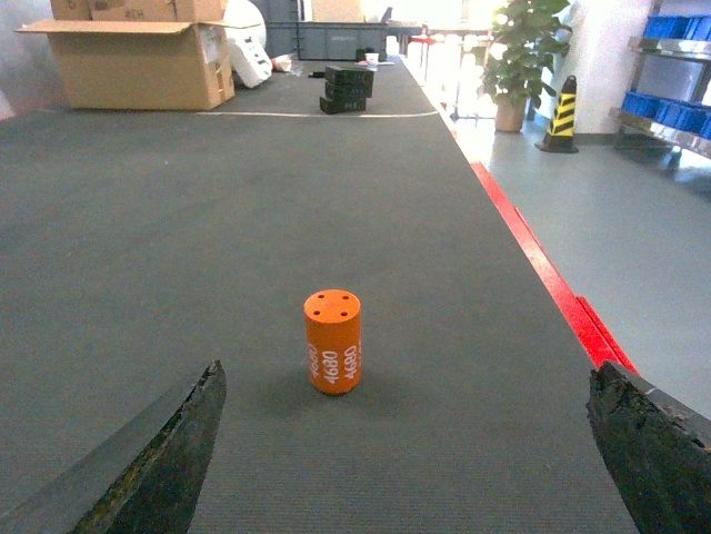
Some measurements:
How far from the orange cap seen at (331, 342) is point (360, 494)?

around 108 mm

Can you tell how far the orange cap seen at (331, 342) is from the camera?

around 340 mm

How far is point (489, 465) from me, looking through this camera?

around 317 mm

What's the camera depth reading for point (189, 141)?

around 1086 mm

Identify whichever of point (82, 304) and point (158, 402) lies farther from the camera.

point (82, 304)

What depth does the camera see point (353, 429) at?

around 341 mm

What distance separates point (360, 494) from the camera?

around 297 mm

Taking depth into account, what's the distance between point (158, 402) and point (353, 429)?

around 275 mm

